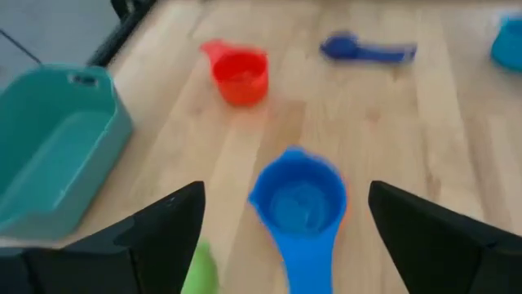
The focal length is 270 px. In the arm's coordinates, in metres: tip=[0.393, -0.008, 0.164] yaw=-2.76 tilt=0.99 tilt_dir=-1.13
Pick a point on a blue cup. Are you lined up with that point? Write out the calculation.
Blue cup: pixel (298, 199)
Where the gripper would land if lowered straight down: (290, 263)
Error right in the picture ≈ 0.012 m
Error up in the picture ≈ 0.067 m
Picture right, in the arm's axes = (cos(yaw), sin(yaw)) = (cos(-2.76), sin(-2.76)) = (-0.928, -0.372)
Picture up, in the arm's axes = (-sin(yaw), cos(yaw)) = (0.372, -0.928)
Move = error right * picture right + error up * picture up = 0.012 * (-0.928, -0.372) + 0.067 * (0.372, -0.928) = (0.014, -0.067) m
Target = tip + move = (0.393, -0.008) + (0.014, -0.067) = (0.407, -0.075) m
Length of the move = sqrt(0.014^2 + (-0.067)^2) = 0.068 m
Lined up (within 0.02 m)? 0.068 >= 0.02, so no
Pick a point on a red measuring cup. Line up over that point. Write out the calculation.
Red measuring cup: pixel (238, 62)
Where the gripper would land if lowered straight down: (290, 263)
Error right in the picture ≈ -0.054 m
Error up in the picture ≈ 0.261 m
Picture right, in the arm's axes = (cos(yaw), sin(yaw)) = (cos(-2.76), sin(-2.76)) = (-0.928, -0.372)
Picture up, in the arm's axes = (-sin(yaw), cos(yaw)) = (0.372, -0.928)
Move = error right * picture right + error up * picture up = -0.054 * (-0.928, -0.372) + 0.261 * (0.372, -0.928) = (0.147, -0.222) m
Target = tip + move = (0.393, -0.008) + (0.147, -0.222) = (0.540, -0.230) m
Length of the move = sqrt(0.147^2 + (-0.222)^2) = 0.266 m
Lined up to begin with (within 0.02 m)? 0.266 >= 0.02, so no
